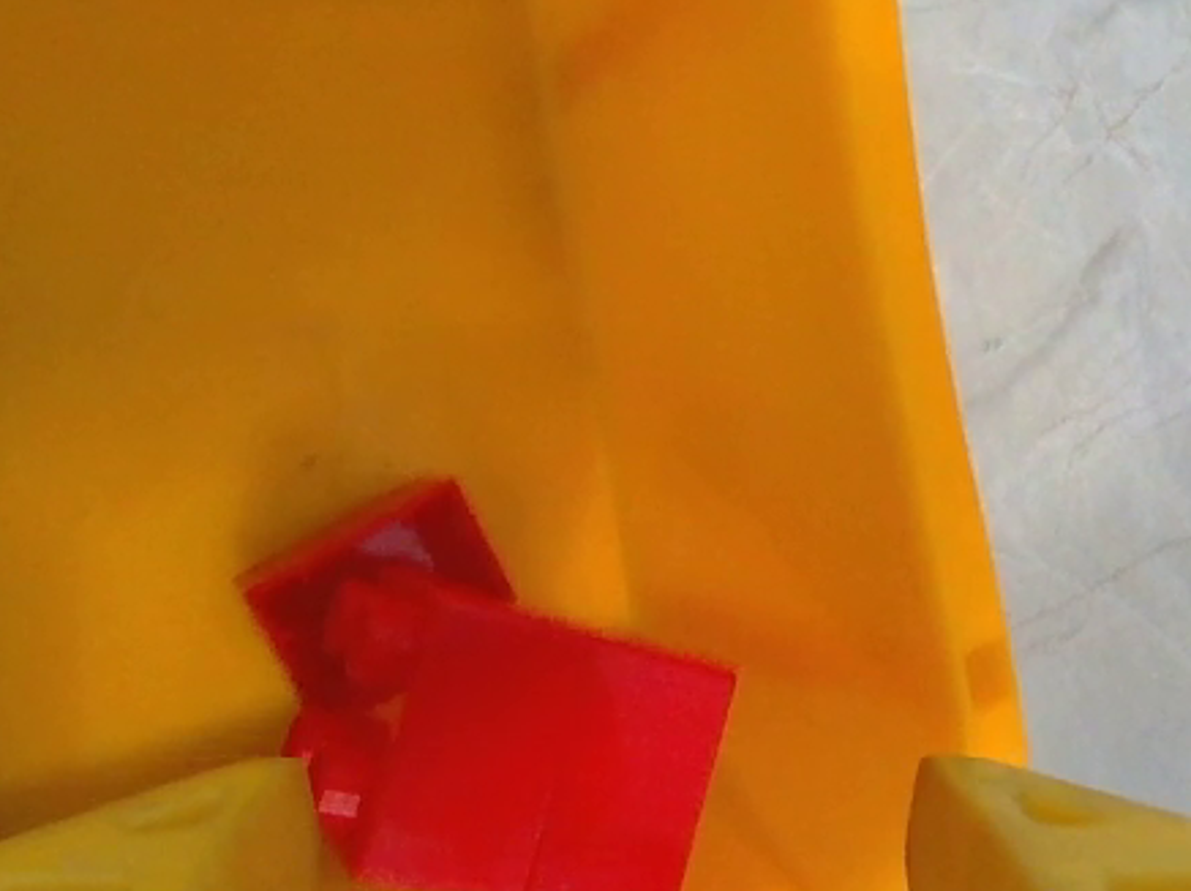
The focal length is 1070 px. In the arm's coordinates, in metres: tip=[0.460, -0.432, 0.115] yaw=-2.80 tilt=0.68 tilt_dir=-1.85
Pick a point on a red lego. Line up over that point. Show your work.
Red lego: at (505, 756)
Going straight down, the gripper lands at: (502, 751)
Error right in the picture: about 0.000 m
Error up in the picture: about 0.000 m
Picture right, in the arm's axes = (cos(yaw), sin(yaw)) = (cos(-2.80), sin(-2.80)) = (-0.942, -0.335)
Picture up, in the arm's axes = (-sin(yaw), cos(yaw)) = (0.335, -0.942)
Move = error right * picture right + error up * picture up = 0.000 * (-0.942, -0.335) + 0.000 * (0.335, -0.942) = (0.000, 0.000) m
Target = tip + move = (0.460, -0.432) + (0.000, 0.000) = (0.460, -0.432) m
Length of the move = sqrt(0.000^2 + 0.000^2) = 0.000 m
Lined up before the move (within 0.02 m)? 0.000 < 0.02, so yes
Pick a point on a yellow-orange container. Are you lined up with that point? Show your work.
Yellow-orange container: at (265, 137)
Going straight down, the gripper lands at: (502, 751)
Error right in the picture: about -0.021 m
Error up in the picture: about 0.083 m
Picture right, in the arm's axes = (cos(yaw), sin(yaw)) = (cos(-2.80), sin(-2.80)) = (-0.942, -0.335)
Picture up, in the arm's axes = (-sin(yaw), cos(yaw)) = (0.335, -0.942)
Move = error right * picture right + error up * picture up = -0.021 * (-0.942, -0.335) + 0.083 * (0.335, -0.942) = (0.048, -0.071) m
Target = tip + move = (0.460, -0.432) + (0.048, -0.071) = (0.508, -0.503) m
Length of the move = sqrt(0.048^2 + (-0.071)^2) = 0.086 m
Lined up (within 0.02 m)? 0.086 >= 0.02, so no
